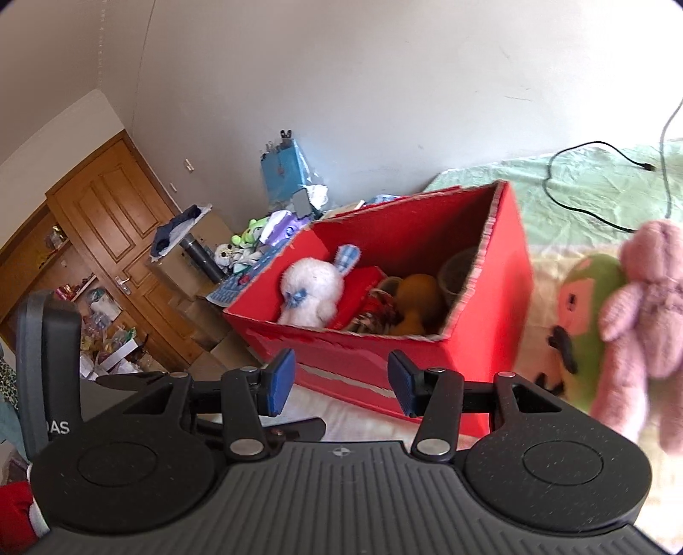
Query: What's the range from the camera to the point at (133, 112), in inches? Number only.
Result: 64.3
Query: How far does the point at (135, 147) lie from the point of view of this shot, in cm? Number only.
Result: 210.0
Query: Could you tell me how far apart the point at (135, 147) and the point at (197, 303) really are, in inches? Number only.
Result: 73.6
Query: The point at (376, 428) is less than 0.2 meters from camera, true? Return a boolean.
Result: false
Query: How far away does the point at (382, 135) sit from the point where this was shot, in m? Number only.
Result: 0.751
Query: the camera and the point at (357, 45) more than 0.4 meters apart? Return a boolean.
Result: true
